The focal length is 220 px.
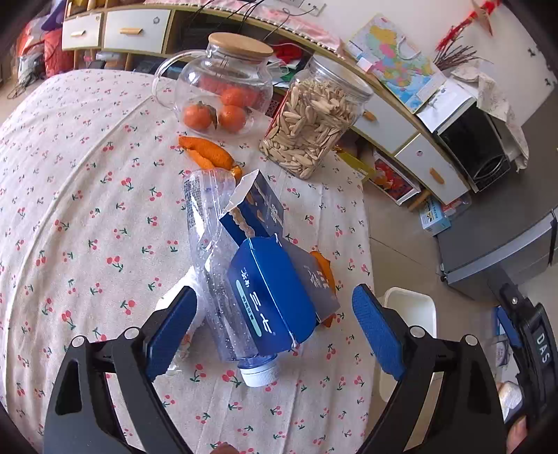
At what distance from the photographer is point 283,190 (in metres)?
0.269

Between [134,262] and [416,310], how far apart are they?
57.2 centimetres

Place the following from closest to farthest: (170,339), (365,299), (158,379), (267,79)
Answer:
(170,339) → (365,299) → (158,379) → (267,79)

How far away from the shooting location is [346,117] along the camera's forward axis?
213 mm

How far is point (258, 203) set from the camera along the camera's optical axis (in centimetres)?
17.6

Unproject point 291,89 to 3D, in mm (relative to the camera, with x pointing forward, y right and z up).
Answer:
(205, 19, 159)

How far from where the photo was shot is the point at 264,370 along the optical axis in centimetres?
13.3

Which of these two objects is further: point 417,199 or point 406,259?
point 417,199

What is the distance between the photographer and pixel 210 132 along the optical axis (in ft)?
0.841

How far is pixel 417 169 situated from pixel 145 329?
3.456 feet

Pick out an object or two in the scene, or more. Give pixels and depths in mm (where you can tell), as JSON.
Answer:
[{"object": "crushed clear plastic bottle", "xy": [213, 265]}, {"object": "opened blue snack box", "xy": [255, 210], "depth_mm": 162}, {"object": "cherry-print tablecloth", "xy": [80, 196]}, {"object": "blue carton", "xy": [276, 297], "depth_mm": 88}]

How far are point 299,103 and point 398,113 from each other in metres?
0.660

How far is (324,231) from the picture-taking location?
0.267 metres

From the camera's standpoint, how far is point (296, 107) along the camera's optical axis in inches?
8.47

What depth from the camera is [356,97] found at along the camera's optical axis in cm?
19.2

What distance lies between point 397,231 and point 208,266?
0.997 metres

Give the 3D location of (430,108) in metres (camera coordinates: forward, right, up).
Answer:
(0.613, 0.651, 0.512)

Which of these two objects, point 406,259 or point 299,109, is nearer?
point 299,109
